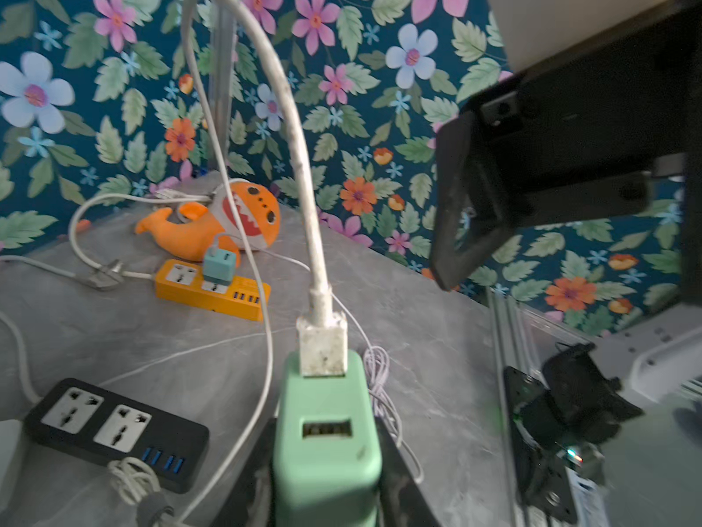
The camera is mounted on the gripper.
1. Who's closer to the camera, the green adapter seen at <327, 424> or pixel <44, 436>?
the green adapter seen at <327, 424>
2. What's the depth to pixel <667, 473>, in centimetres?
approx. 49.8 cm
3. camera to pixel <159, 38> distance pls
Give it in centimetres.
approx. 46.8 cm
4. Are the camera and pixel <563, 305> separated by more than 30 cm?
yep
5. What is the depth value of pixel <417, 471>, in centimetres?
approx. 36.7 cm
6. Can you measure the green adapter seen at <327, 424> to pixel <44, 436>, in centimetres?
approx. 34.0 cm
